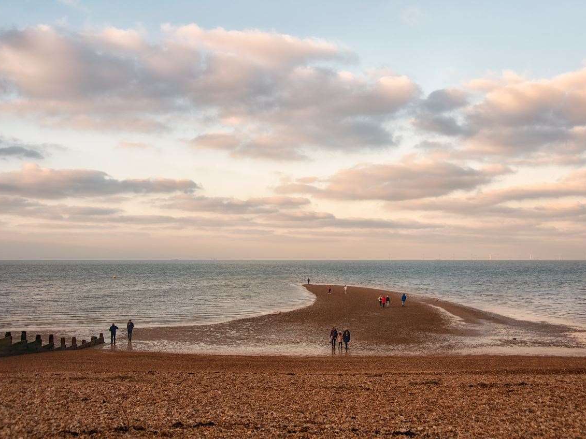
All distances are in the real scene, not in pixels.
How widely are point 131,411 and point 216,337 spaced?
18.7m

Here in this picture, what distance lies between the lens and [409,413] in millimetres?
14464

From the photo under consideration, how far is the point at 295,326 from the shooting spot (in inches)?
1525

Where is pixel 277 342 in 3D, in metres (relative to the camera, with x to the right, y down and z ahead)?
(-1.06, 8.85, 31.28)

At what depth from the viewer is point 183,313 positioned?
47324mm

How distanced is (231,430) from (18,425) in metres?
6.44

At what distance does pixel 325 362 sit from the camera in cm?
2433

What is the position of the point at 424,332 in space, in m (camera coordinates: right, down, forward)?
(10.86, 9.35, 35.63)

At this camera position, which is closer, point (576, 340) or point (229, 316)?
point (576, 340)

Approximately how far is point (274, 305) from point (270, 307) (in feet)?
9.23

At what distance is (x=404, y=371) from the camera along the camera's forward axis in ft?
69.8

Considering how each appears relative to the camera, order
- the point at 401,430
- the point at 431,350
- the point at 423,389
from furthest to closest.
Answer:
the point at 431,350
the point at 423,389
the point at 401,430

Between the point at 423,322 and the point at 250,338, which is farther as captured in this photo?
the point at 423,322

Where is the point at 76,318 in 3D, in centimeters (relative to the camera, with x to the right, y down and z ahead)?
(-2190, 1006, 4509)

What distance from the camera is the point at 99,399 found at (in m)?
16.2

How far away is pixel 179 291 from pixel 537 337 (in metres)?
60.5

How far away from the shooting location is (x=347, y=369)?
866 inches

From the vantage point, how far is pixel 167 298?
6589 cm

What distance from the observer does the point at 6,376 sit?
20.7 metres

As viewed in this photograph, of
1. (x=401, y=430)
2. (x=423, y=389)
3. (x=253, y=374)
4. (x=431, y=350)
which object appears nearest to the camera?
(x=401, y=430)

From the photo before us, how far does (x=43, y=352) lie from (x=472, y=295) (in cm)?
6372

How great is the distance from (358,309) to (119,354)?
30.4 metres

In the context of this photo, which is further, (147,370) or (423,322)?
(423,322)
